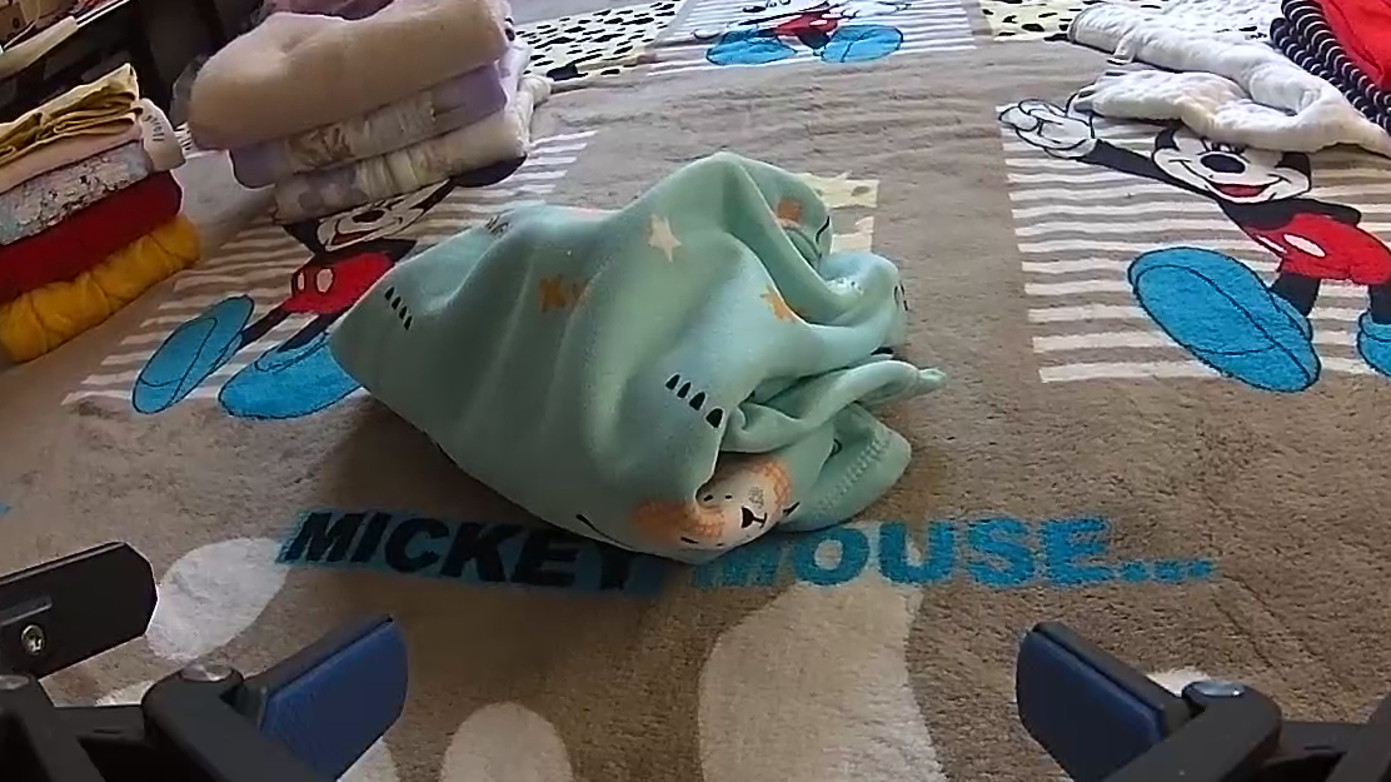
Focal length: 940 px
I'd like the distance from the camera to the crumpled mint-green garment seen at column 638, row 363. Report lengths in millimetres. 282 mm
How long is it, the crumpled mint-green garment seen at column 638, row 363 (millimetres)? 203 mm
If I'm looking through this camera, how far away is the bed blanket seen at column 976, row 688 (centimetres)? 27.0 cm
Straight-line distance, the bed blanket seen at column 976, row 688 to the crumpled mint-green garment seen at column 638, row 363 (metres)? 0.144 m
